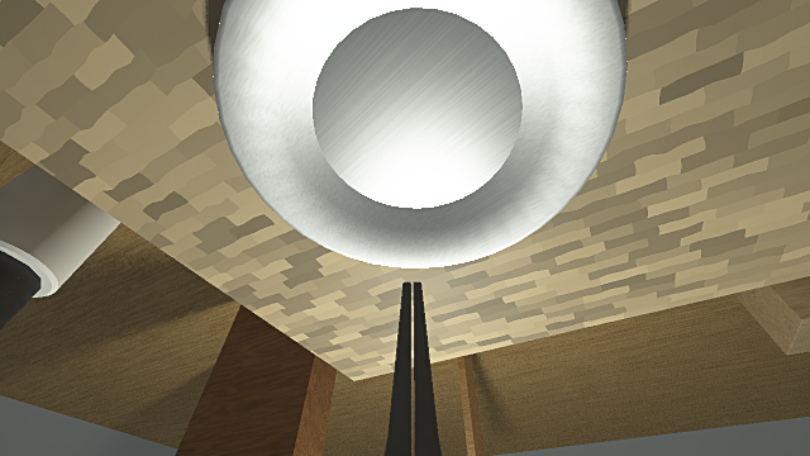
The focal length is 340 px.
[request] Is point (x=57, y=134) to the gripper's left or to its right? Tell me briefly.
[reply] Relative to the gripper, point (x=57, y=134) is on the left.
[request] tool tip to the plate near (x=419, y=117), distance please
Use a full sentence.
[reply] Distance from the claw tips to the plate is estimated at 130 millimetres.
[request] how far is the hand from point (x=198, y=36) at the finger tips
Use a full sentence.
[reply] The straight-line distance between the gripper tips and point (x=198, y=36) is 186 millimetres.
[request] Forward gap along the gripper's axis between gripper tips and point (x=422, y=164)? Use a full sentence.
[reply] In the gripper's forward direction, the gap from the tips to point (x=422, y=164) measures 131 millimetres.
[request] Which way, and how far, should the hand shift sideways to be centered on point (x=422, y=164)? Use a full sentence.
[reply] The left/right displacement of point (x=422, y=164) relative to the tool tip is 8 millimetres right.
